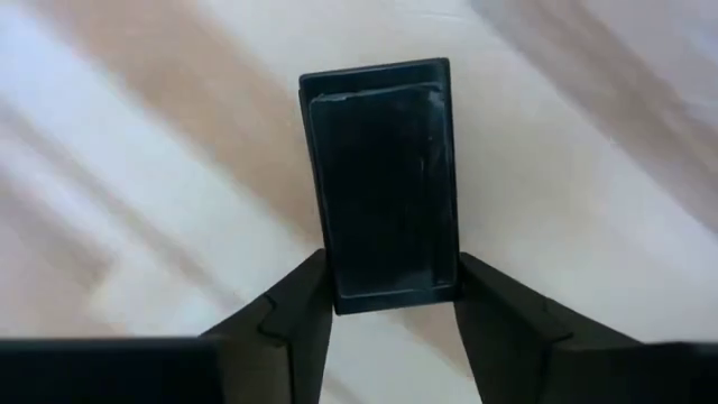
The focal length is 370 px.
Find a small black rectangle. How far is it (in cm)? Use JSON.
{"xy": [377, 107], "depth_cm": 7.9}
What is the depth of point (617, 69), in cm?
10.2
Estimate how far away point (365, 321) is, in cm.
13.3
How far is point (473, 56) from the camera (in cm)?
10.6
